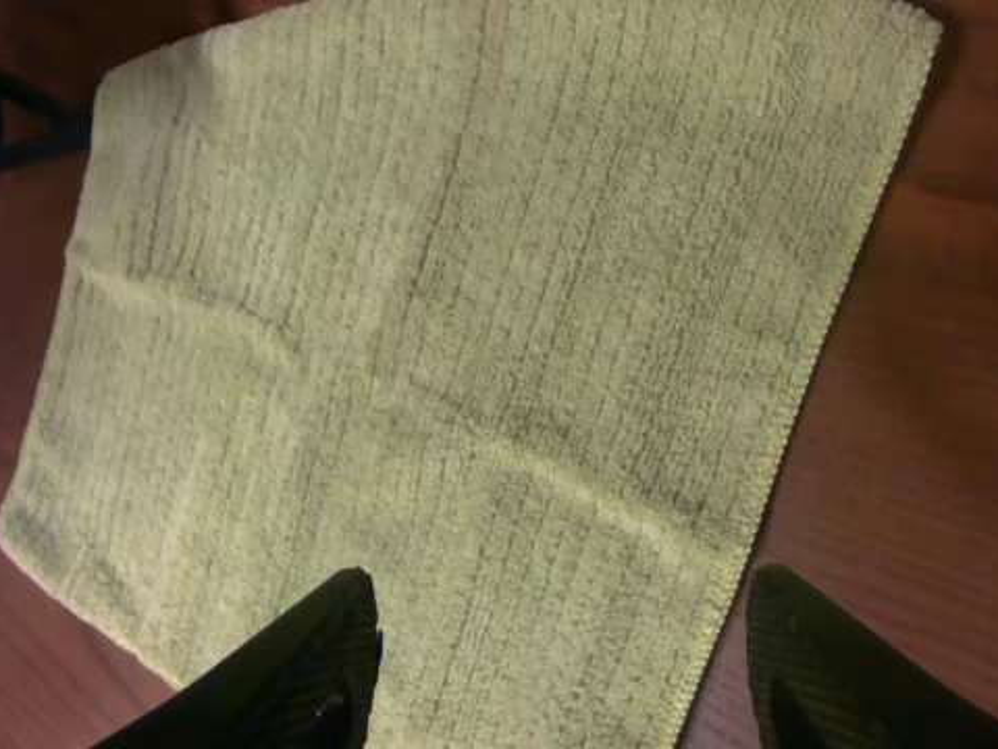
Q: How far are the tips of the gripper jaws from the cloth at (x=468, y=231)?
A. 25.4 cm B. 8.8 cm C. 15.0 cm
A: C
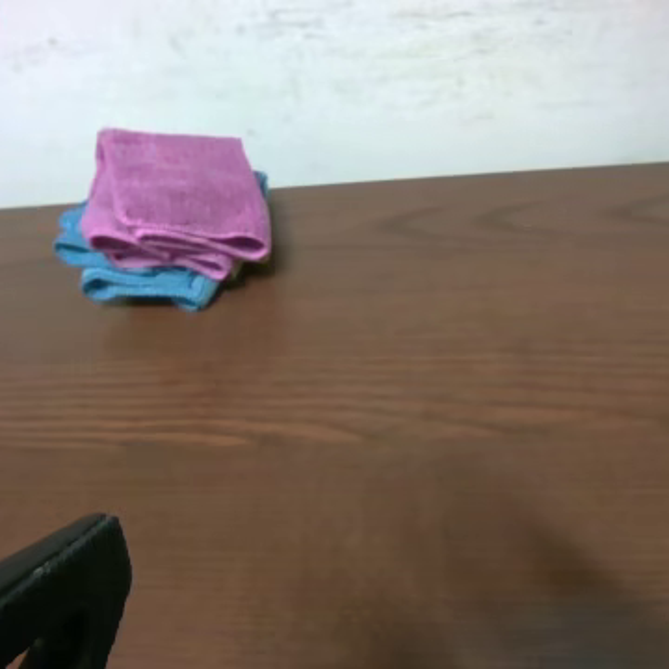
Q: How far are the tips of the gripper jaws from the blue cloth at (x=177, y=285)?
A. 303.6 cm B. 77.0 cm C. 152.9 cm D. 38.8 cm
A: D
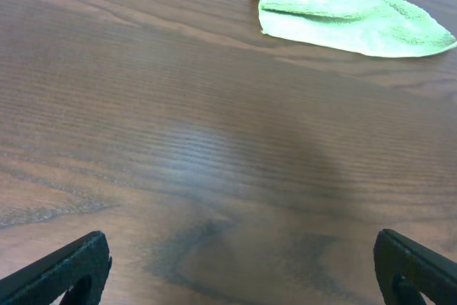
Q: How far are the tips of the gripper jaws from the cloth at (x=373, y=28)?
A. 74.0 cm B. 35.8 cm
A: B
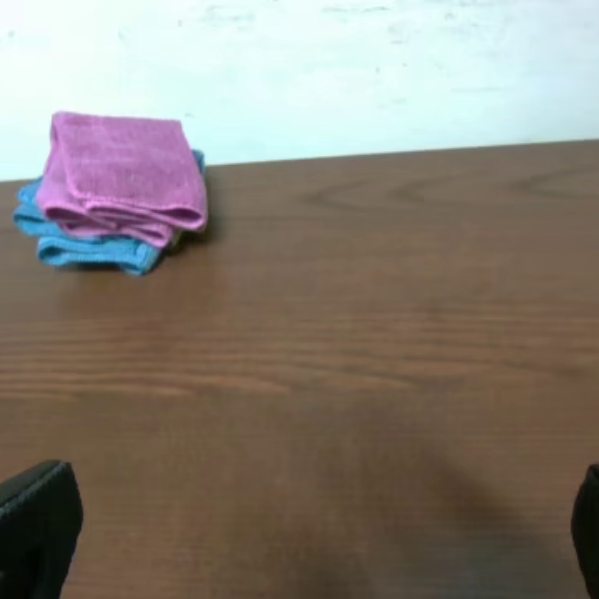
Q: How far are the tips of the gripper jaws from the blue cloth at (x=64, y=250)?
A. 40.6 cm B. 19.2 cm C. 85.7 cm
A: A
